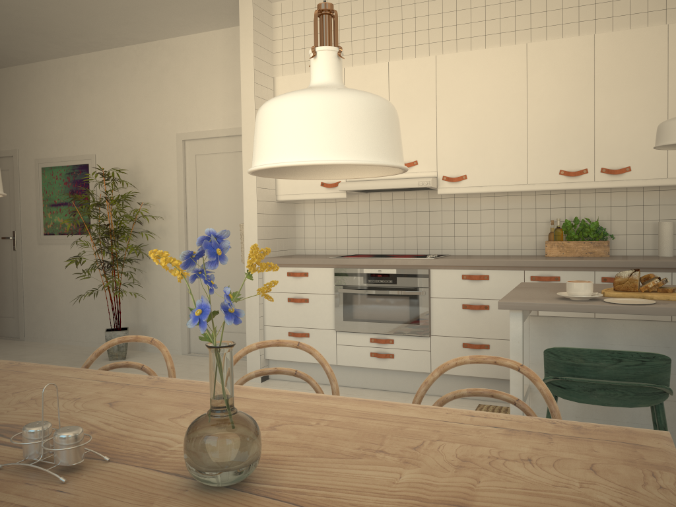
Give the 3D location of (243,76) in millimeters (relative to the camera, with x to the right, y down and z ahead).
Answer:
(-696, -1280, 4332)

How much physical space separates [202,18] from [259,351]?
2770mm

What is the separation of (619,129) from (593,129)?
0.15 m

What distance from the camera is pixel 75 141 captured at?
5839mm

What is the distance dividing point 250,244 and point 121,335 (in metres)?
1.71

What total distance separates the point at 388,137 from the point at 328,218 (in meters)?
4.00

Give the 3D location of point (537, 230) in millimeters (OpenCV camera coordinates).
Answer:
(1405, -135, 4133)

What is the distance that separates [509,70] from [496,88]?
138 mm

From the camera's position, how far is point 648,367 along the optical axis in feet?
5.88

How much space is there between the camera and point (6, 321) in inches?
251

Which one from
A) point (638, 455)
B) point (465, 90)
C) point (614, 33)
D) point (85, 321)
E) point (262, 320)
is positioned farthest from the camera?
point (85, 321)

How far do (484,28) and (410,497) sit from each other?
368cm

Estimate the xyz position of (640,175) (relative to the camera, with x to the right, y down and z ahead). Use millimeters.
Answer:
(1842, -451, 3571)

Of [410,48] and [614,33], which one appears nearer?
[614,33]

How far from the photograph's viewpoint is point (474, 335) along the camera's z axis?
149 inches

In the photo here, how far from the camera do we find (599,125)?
12.0 feet

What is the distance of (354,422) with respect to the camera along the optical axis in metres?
1.16

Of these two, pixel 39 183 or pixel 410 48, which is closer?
pixel 410 48

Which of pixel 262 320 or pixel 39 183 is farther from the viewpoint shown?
pixel 39 183

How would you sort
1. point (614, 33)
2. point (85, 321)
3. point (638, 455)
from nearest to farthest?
point (638, 455), point (614, 33), point (85, 321)

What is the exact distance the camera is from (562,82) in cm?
372

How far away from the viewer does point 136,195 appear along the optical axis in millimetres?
5559

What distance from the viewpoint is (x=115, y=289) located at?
533 centimetres
